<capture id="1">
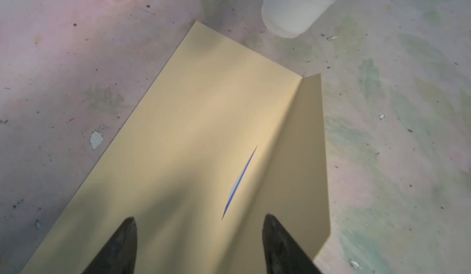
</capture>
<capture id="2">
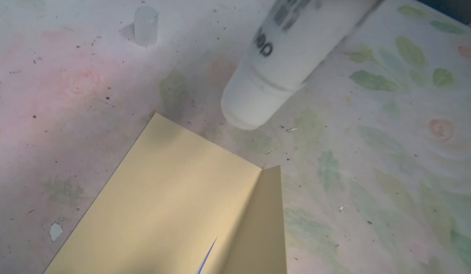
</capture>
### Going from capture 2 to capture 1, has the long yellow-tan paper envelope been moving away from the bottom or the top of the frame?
the bottom

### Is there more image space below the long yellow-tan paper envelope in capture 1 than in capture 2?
yes

